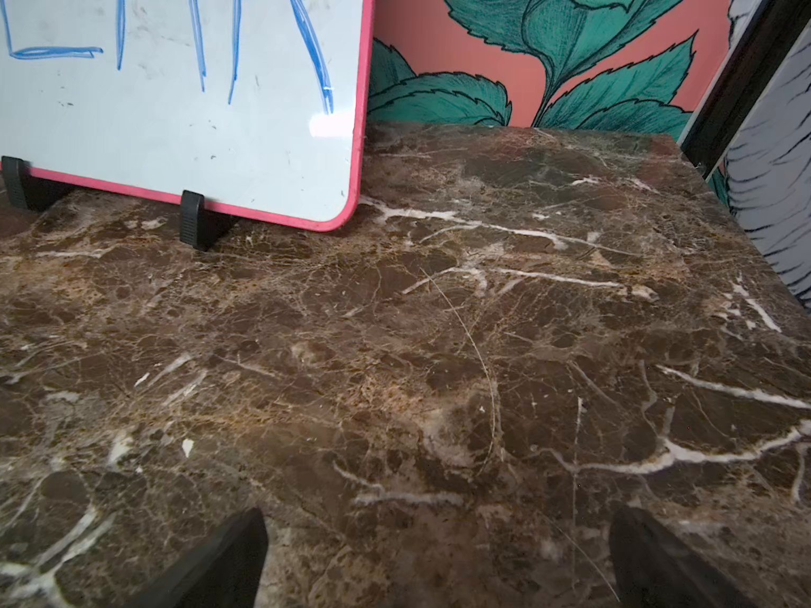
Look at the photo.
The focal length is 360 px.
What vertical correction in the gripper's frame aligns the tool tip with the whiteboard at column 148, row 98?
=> 4.3 inches up
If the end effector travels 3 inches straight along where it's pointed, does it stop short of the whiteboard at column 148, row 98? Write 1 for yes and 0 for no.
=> 1
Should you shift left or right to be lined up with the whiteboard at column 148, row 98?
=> left
